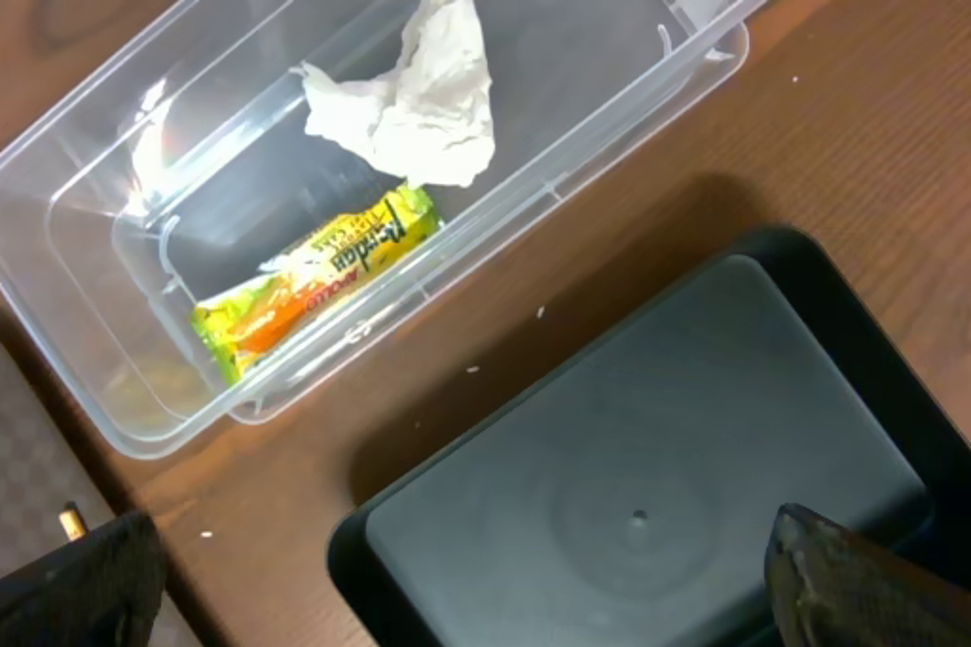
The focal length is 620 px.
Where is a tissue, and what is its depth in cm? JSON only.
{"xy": [420, 93], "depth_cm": 28.8}
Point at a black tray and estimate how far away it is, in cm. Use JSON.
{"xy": [664, 475], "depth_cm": 31.3}
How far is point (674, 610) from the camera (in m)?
0.31
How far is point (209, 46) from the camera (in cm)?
26.4
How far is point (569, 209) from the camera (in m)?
0.32
